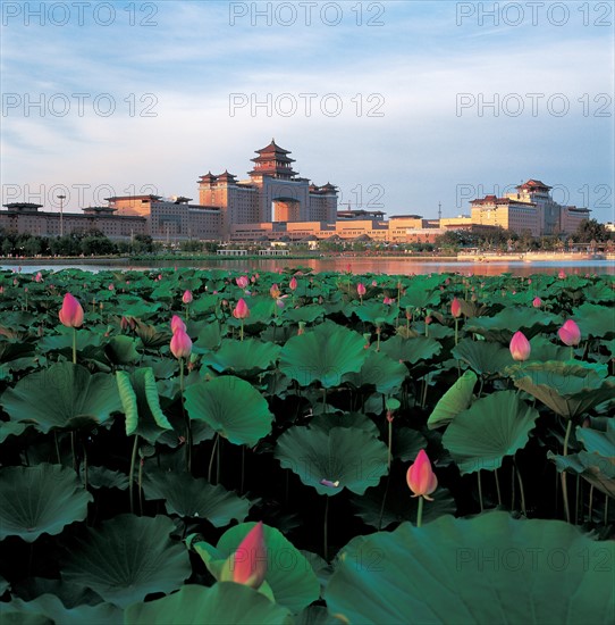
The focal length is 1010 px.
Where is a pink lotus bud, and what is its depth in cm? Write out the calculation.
Pixel: (251, 559)
Edge pixels: (246, 585), (257, 523)
Apparent span = √((257 - 246)² + (585 - 523)²) = 63 px
True span ≈ 14.2 cm
Depth = focal length × true span / apparent span = 1010 × 14.2 / 63 = 227.7 cm
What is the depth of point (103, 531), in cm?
319.3
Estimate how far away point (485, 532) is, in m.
2.32
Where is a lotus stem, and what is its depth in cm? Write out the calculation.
Pixel: (564, 473)
Edge pixels: (566, 521), (569, 419)
Apparent span = √((569 - 566)² + (521 - 419)²) = 102 px
True span ≈ 35.6 cm
Depth = focal length × true span / apparent span = 1010 × 35.6 / 102 = 352.5 cm
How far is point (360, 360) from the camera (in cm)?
420.1
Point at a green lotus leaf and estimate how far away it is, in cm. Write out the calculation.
Pixel: (128, 559)
Edge pixels: (64, 565), (187, 553)
Apparent span = √((187 - 64)² + (565 - 553)²) = 124 px
True span ≈ 38.6 cm
Depth = focal length × true span / apparent span = 1010 × 38.6 / 124 = 314.4 cm
